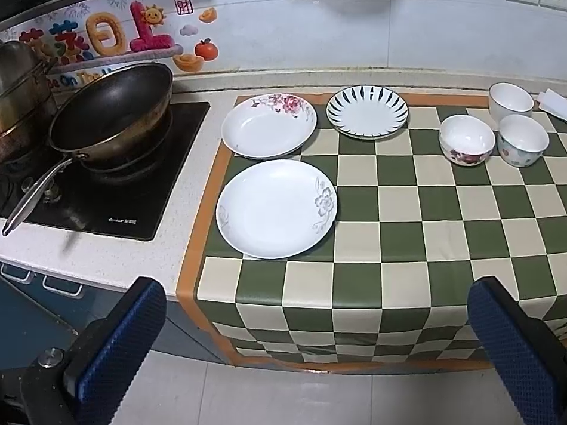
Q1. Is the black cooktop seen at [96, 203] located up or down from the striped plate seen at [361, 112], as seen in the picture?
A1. down

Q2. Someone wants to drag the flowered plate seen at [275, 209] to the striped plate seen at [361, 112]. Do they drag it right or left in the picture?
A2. right

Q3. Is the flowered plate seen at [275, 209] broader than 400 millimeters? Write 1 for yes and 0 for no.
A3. 0

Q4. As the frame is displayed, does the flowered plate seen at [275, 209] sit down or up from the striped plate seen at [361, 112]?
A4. down

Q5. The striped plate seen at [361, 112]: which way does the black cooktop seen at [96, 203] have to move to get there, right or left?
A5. right

